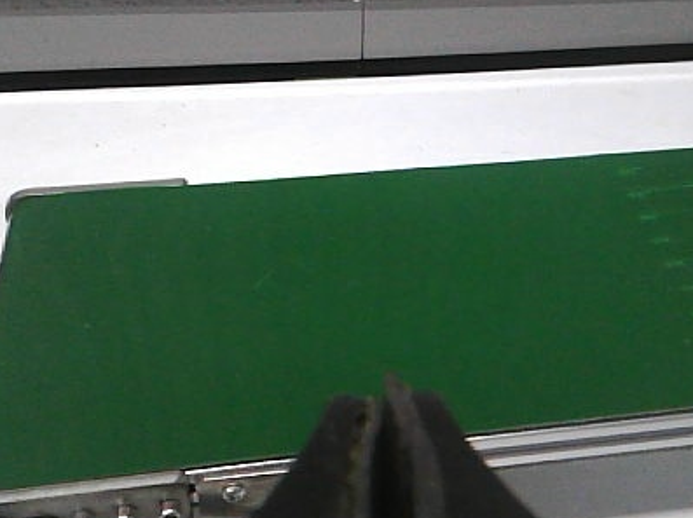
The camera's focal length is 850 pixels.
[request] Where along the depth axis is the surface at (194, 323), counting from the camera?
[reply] 338 mm
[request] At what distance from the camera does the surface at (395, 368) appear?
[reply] 322 mm
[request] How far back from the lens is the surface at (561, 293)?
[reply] 349 mm
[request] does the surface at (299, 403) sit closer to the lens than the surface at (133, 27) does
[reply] yep
